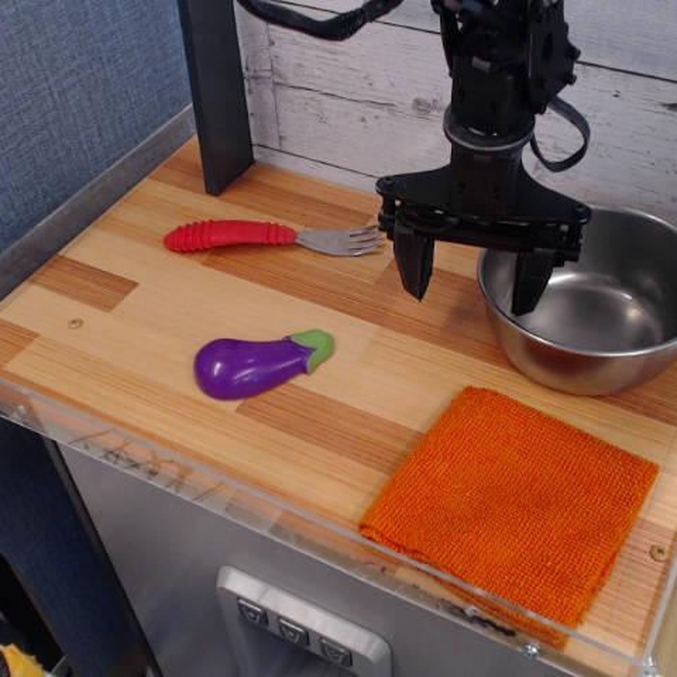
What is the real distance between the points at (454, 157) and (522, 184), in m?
0.050
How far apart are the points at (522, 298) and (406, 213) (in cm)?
7.3
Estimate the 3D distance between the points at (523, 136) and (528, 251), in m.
0.064
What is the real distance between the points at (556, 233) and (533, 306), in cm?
4.7
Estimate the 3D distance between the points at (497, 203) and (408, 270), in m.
0.066
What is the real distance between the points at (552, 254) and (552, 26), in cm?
11.3
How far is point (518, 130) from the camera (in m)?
0.369
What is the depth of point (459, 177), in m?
0.389
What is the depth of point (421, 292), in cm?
45.3
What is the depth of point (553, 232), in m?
0.409
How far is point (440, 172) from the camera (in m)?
0.422
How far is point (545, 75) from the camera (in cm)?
34.5
